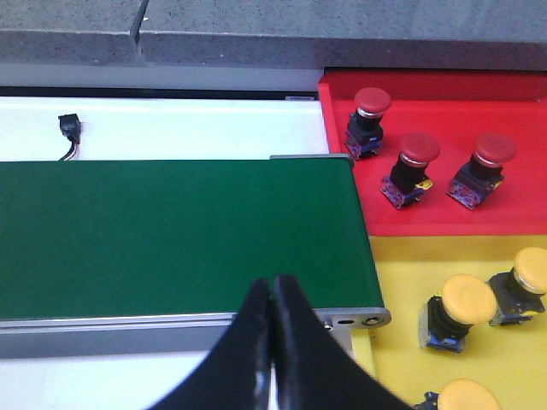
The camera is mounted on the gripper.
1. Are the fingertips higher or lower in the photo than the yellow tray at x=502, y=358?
Higher
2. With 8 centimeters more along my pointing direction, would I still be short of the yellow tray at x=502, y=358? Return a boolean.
True
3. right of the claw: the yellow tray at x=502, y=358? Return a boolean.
True
